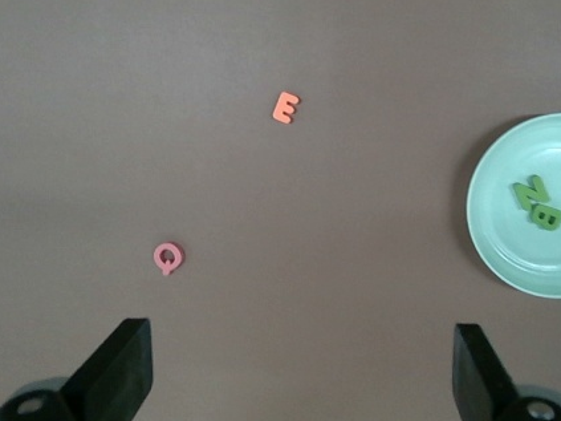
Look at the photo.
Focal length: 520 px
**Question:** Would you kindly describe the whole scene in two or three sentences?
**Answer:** A plain greyish-brown surface is seen from above, with an orange letter E near the top and a pink letter Q to the left. On the right, a pale turquoise plate, partly out of view, holds a green N and a green B. Two dark gripper fingers reach in from the bottom corners.

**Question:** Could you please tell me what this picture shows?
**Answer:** It shows some colourful toy letters, two of them on a pale turquoise plate, with the dark tips of a gripper at the bottom of the view.

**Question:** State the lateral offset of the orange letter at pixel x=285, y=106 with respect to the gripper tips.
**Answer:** 0.045 m left

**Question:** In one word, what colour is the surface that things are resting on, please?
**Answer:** Grey

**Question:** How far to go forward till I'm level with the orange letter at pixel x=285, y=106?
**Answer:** 0.412 m

